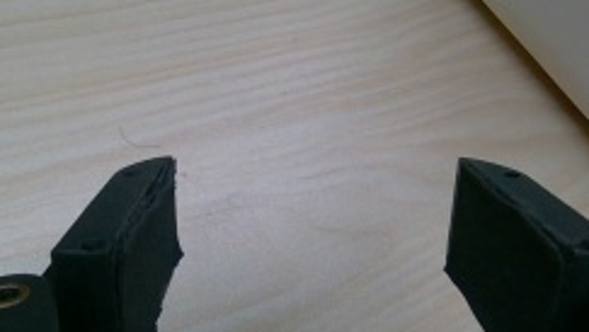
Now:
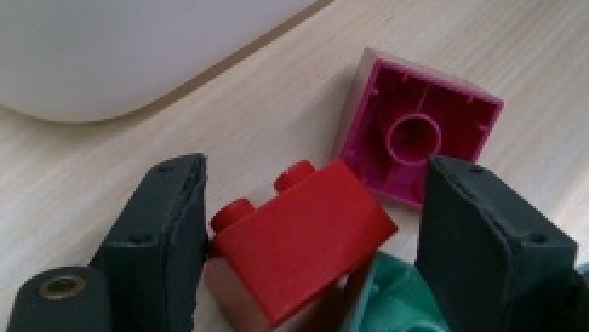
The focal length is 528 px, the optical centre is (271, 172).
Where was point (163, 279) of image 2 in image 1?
on the gripper
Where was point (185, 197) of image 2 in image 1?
on the gripper
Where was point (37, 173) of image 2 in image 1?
out of view
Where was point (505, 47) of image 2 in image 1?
out of view
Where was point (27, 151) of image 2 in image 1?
out of view
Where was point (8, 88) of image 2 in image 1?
out of view
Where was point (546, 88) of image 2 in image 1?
out of view
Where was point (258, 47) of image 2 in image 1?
out of view
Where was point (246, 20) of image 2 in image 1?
out of view
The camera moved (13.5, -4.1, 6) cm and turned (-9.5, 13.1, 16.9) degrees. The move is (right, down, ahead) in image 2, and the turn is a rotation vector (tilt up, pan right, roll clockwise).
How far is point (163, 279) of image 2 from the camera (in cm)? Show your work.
In image 1: it moves with the camera, so can't triangulate
Depth by eye: about 7.2 cm
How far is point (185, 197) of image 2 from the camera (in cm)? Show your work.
In image 1: it moves with the camera, so can't triangulate
Depth by eye: about 8.6 cm
